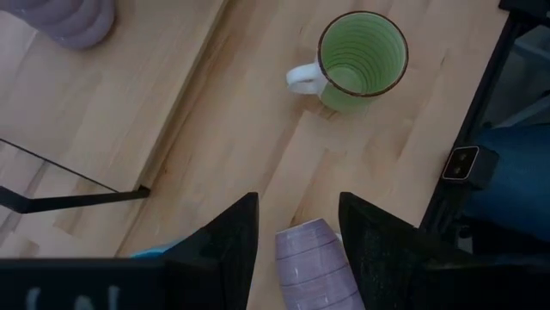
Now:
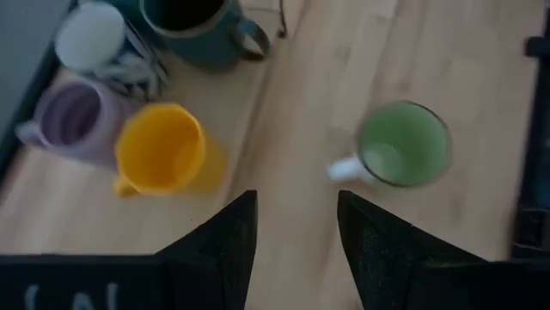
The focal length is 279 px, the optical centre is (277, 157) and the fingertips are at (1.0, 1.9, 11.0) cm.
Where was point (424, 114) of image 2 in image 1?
[386, 25]
